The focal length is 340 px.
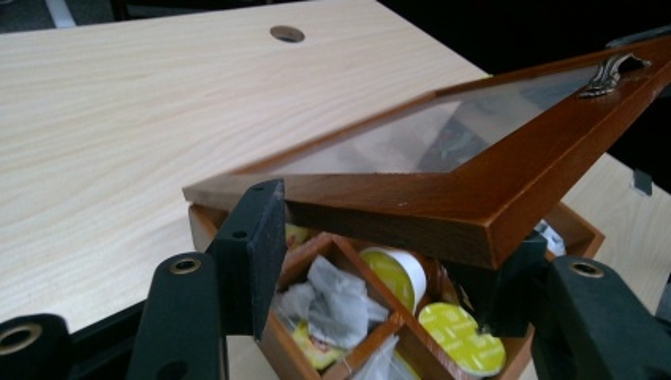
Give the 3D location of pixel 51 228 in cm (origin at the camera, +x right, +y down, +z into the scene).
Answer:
(-19.4, 2.6, 23.2)

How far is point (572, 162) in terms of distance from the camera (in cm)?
8.1

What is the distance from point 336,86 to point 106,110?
0.246 m

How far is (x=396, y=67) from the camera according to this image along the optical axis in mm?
494

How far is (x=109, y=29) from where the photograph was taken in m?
0.394

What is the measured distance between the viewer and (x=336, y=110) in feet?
1.292

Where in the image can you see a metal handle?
[608,73]

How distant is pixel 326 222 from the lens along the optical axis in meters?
0.091

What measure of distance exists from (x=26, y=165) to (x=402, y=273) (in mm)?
289

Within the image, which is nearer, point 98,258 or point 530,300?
point 530,300

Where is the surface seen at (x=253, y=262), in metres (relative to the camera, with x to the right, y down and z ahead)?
(-0.017, 0.015, 0.071)

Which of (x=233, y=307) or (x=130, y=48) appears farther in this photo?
(x=130, y=48)

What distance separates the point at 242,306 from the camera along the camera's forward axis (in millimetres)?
72

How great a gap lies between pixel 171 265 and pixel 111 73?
0.366 m

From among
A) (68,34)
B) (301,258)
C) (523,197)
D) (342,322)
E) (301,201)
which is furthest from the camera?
(68,34)

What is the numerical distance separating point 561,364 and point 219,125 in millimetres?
326

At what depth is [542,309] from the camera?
6.8 centimetres

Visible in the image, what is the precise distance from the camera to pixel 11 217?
0.760 feet
